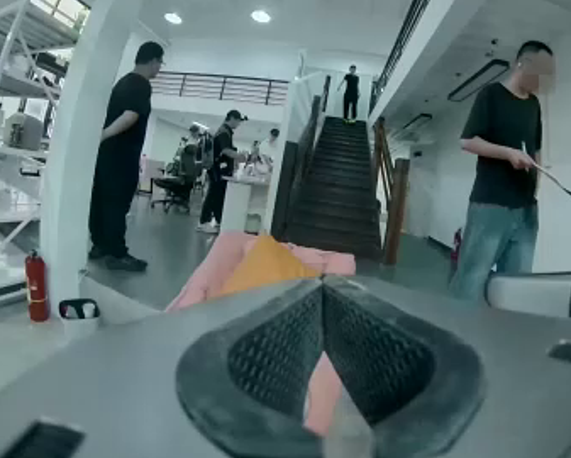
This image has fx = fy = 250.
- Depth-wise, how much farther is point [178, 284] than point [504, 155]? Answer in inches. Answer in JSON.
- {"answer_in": 36}
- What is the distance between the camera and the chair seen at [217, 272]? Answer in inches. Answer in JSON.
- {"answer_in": 44}
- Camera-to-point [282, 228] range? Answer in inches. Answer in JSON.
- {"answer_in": 124}
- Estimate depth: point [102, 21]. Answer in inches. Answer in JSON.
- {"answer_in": 42}
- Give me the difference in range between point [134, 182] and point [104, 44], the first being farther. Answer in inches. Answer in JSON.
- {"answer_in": 23}
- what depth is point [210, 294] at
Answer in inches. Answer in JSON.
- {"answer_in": 42}
